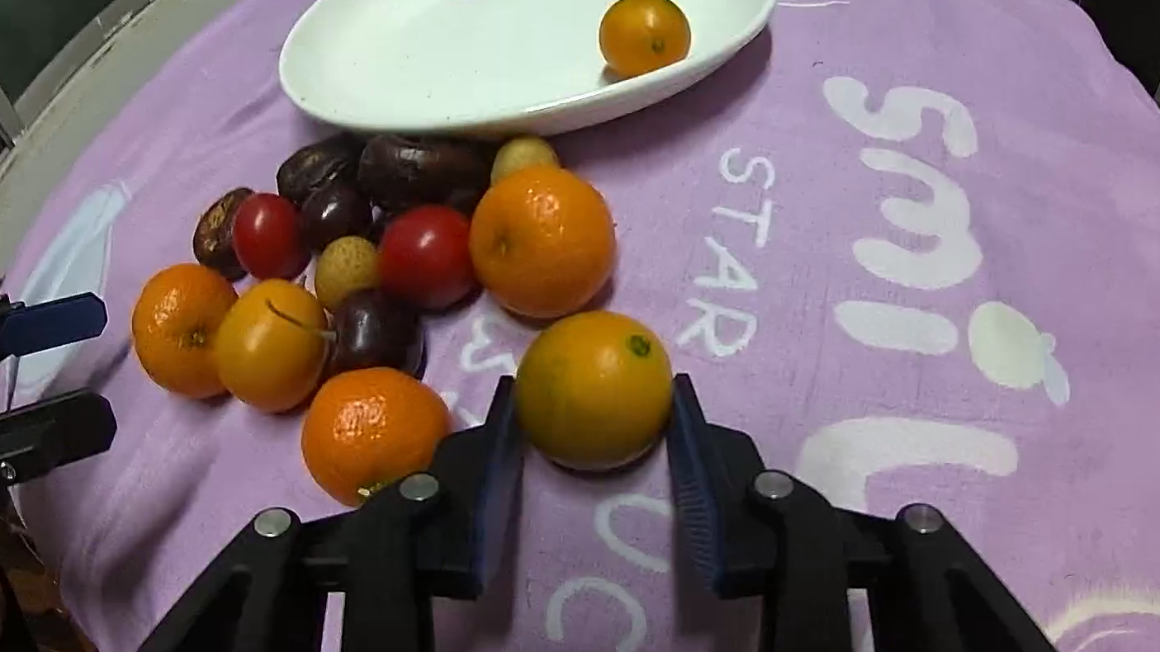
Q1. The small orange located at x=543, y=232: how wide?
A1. 4 centimetres.

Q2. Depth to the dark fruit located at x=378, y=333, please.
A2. 12 centimetres.

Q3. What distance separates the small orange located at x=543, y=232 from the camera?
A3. 12 centimetres.

